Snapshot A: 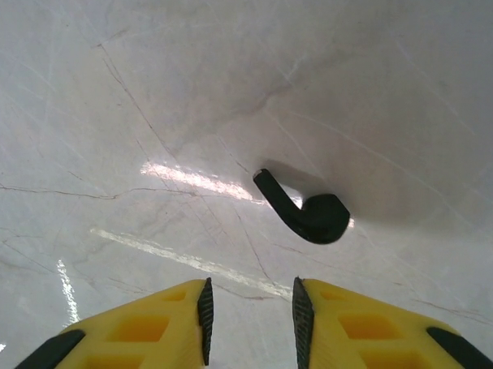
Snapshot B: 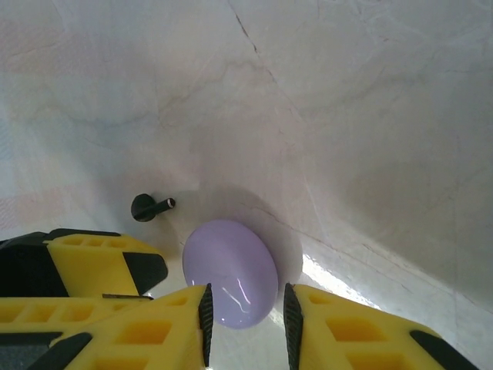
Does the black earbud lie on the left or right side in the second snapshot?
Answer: left
